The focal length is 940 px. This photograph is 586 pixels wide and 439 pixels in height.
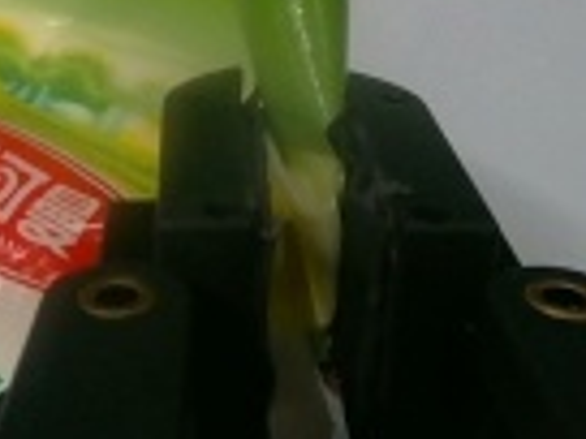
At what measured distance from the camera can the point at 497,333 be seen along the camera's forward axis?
0.238 ft

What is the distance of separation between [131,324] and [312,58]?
0.134 ft

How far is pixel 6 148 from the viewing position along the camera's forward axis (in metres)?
0.12

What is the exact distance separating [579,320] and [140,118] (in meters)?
0.07

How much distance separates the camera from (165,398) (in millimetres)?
63

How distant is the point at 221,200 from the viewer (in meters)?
0.08

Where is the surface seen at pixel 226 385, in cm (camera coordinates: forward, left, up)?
(8.1, 0.6, -1.4)

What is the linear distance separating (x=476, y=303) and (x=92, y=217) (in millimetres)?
53

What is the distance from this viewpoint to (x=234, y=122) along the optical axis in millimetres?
95

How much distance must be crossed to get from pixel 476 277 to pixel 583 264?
169 millimetres

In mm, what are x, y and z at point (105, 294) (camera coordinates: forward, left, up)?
(74, 15, -6)

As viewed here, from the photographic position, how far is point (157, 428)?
6.0cm

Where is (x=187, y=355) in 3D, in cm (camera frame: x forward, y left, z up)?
(6.7, 0.8, -0.9)

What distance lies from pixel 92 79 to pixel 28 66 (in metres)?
0.01

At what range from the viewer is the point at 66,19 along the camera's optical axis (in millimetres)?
134

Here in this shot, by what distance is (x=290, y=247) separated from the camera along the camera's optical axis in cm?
9.3

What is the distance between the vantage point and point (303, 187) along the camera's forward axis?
96 millimetres
